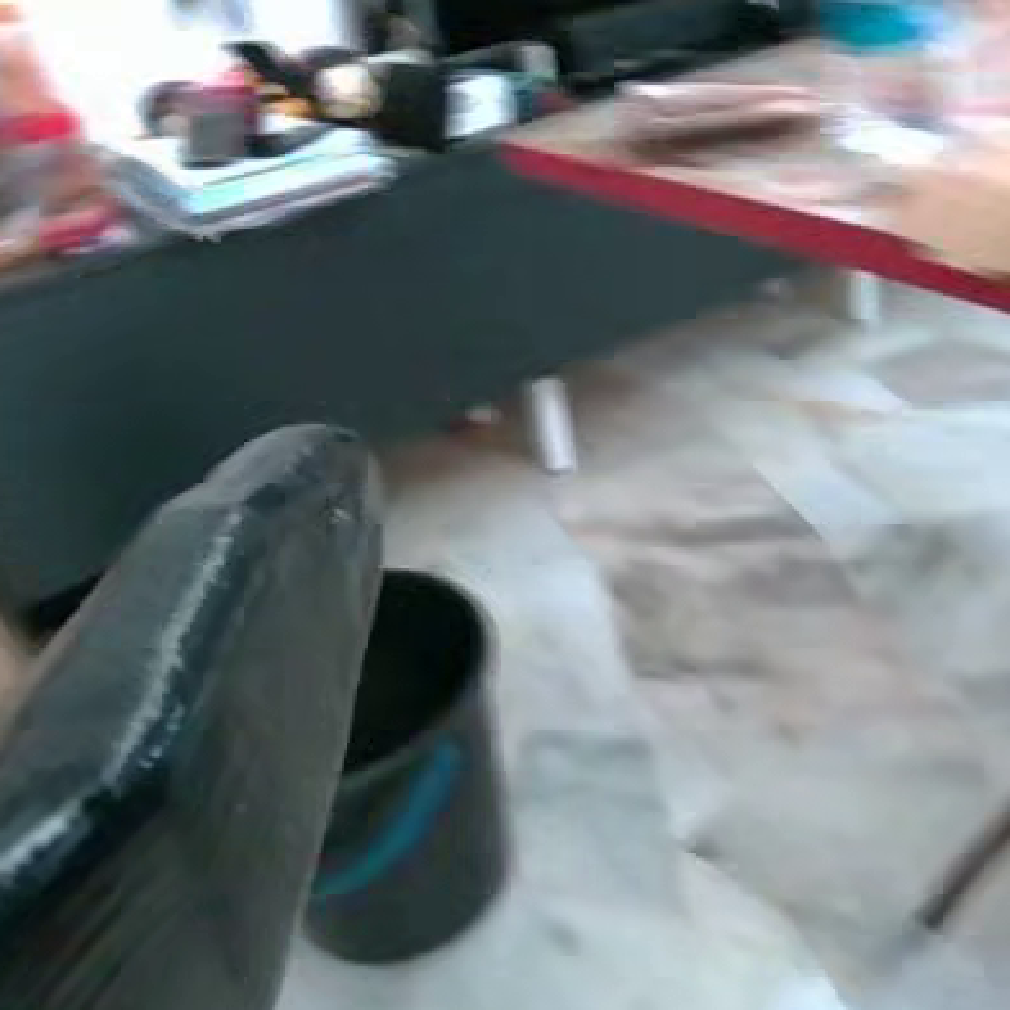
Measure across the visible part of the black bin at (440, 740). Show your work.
Real span ≈ 33.5 cm
Opposite edges: (391, 958), (472, 602)
Span in pixels = √((472 − 391)² + (958 − 602)²) = 365 px
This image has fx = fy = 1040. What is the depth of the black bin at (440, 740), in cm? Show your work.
Distance from the camera = focal length × real span / span in pixels = 1040 × 33.5 / 365 = 95.5 cm
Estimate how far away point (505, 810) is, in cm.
102.0
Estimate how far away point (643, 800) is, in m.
1.079
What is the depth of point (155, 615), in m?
0.062
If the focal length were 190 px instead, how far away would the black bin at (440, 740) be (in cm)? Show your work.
Distance from the camera = focal length × real span / span in pixels = 190 × 33.5 / 365 = 17.4 cm
